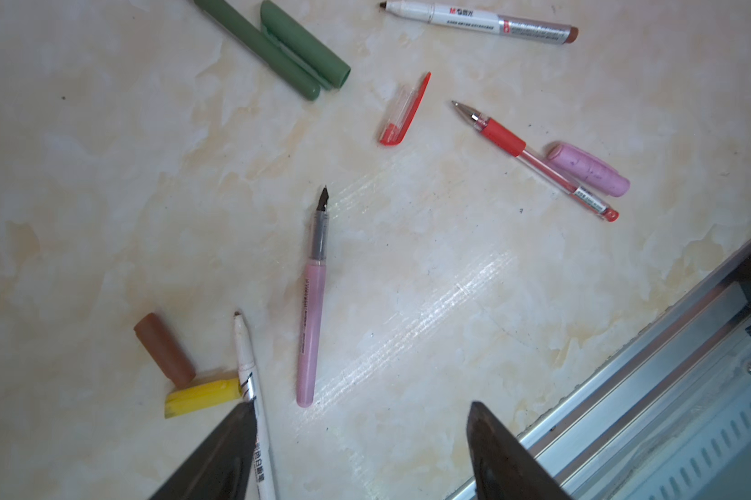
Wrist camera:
### Scanning the photo from top to bottom, do you reach the lilac pen at pixel [314, 283] before the red pen at pixel [486, 126]?
Options: no | yes
no

### Leave the leftmost of the two items and take the other. Which one gets taken, the red pen at pixel [486, 126] or the lilac pen at pixel [314, 283]?
Options: the lilac pen | the red pen
the red pen

### From the wrist camera's view, on which side of the gripper, right or left, could another object sit while sharing the dark green pen at pixel [229, 18]'s side?
Options: right | left
left

